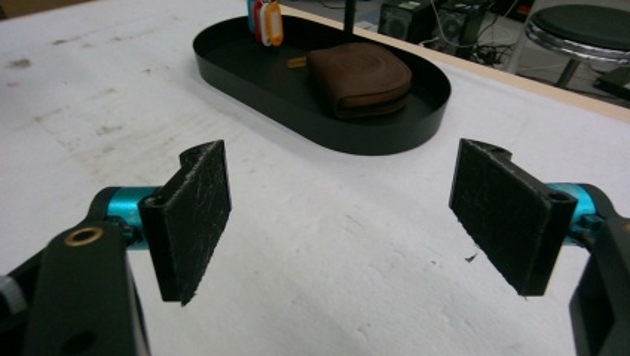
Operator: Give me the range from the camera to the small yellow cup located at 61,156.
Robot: No small yellow cup in view, so I can't say.
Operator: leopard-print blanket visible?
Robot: no
